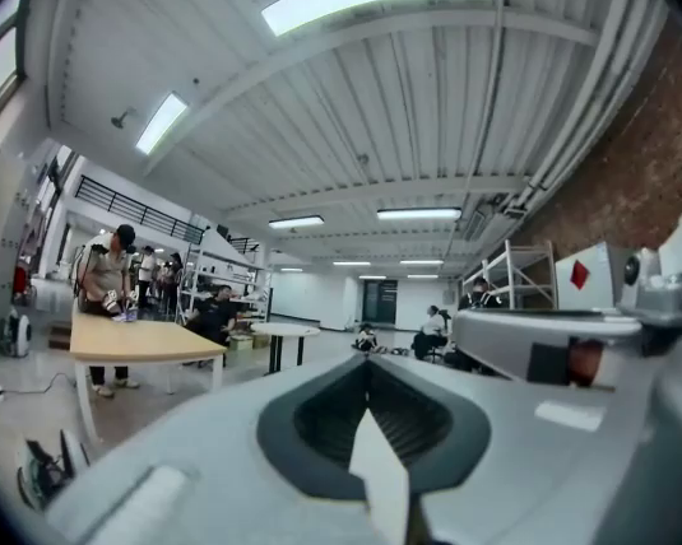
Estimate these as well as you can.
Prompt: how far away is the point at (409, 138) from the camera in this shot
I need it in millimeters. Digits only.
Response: 1536

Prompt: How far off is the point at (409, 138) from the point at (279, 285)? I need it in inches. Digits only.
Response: 197.3

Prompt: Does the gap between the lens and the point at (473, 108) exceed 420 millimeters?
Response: yes

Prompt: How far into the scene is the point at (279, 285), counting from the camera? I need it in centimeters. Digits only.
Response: 556.6

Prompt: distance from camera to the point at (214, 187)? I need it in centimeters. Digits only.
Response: 275.9

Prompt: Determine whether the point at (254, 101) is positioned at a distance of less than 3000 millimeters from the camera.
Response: yes

